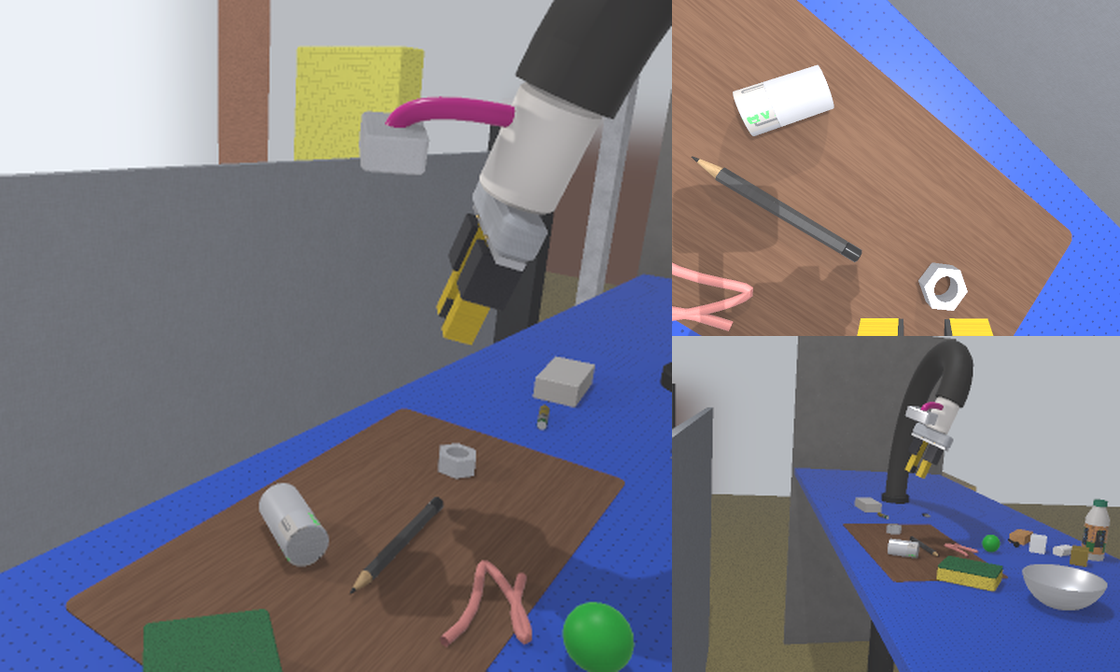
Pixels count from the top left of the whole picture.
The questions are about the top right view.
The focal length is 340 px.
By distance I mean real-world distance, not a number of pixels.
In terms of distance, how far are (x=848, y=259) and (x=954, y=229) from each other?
9.1cm

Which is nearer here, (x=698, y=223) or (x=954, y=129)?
(x=698, y=223)

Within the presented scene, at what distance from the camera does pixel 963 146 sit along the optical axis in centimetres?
29.6

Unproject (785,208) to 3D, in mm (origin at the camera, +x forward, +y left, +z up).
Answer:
(254, 81, -30)

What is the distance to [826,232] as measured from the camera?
26.0cm

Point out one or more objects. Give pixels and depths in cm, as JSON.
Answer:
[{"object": "battery", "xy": [783, 99], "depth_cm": 23.4}, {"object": "nut", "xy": [952, 292], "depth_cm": 28.1}, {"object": "pencil", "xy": [781, 210], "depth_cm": 25.3}]

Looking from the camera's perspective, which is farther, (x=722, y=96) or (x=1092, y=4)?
(x=1092, y=4)

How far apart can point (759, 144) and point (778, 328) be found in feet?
0.46

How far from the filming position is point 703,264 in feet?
0.82

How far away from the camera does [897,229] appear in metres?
0.28

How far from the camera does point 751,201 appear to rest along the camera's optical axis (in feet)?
0.85

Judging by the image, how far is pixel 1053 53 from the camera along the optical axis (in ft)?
2.20

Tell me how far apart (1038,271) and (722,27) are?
329mm

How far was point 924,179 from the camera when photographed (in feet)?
0.94

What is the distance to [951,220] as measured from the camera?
0.29 meters

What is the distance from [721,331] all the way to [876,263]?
12.0cm

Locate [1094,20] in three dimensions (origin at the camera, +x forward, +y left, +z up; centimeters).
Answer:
(55.1, -32.2, 23.9)

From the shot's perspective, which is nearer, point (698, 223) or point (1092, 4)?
point (698, 223)
